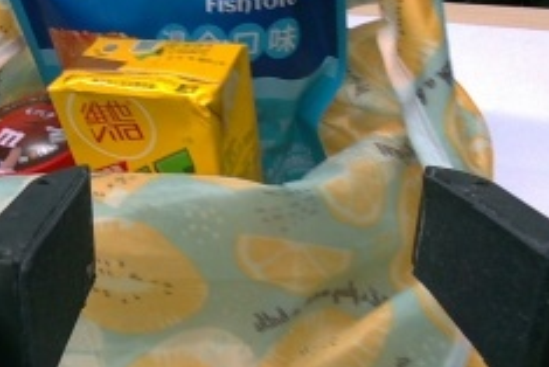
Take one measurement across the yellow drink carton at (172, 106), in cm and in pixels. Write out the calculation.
Physical size ≈ 7.3 cm
Edges: (51, 99), (252, 111)
Size in pixels = sqrt((252 - 51)^2 + (111 - 99)^2) = 201 px
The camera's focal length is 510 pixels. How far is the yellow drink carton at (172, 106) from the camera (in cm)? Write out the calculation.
Distance = focal length * physical size / size in pixels = 510 * 7.3 / 201 = 18.5 cm
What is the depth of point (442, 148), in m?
0.151
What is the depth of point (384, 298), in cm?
14.7
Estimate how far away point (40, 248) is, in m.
0.072
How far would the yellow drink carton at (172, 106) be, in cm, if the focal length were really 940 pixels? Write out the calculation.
Distance = focal length * physical size / size in pixels = 940 * 7.3 / 201 = 34.1 cm
